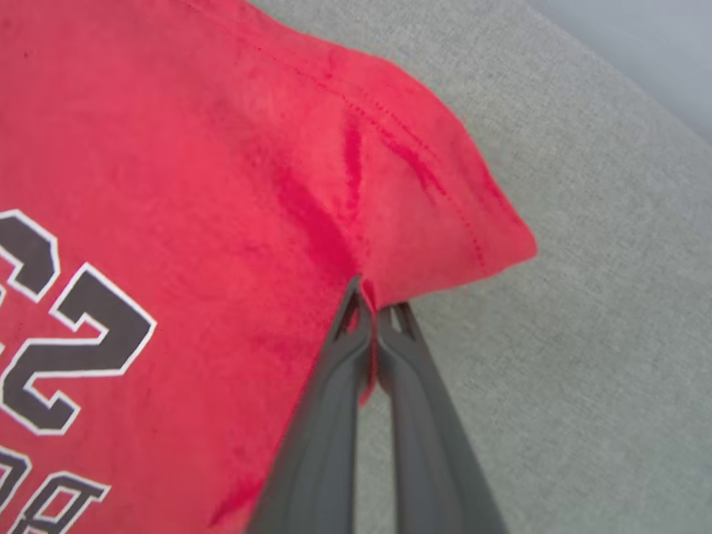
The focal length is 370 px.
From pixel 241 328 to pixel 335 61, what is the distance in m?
0.141

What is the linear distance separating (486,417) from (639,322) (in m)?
0.103

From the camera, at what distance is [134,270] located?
17.9cm

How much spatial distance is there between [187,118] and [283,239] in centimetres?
7.5

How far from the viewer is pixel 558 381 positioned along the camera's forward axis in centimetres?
19.4

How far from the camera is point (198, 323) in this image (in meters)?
0.182

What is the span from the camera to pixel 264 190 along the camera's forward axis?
0.589ft

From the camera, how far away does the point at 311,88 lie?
0.176m

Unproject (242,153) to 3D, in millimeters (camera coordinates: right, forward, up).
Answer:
(-55, 178, 56)

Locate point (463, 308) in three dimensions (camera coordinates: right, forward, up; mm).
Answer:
(56, 188, -21)

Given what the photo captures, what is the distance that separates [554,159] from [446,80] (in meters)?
0.073

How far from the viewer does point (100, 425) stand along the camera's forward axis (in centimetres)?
18.3

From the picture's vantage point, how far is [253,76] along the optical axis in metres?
0.177

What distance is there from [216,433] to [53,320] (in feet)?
0.320

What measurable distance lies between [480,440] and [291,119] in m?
0.192

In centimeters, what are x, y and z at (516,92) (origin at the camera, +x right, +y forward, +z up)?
(8.8, 19.5, 9.7)

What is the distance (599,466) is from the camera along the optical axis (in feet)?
0.650

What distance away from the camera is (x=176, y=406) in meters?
0.184
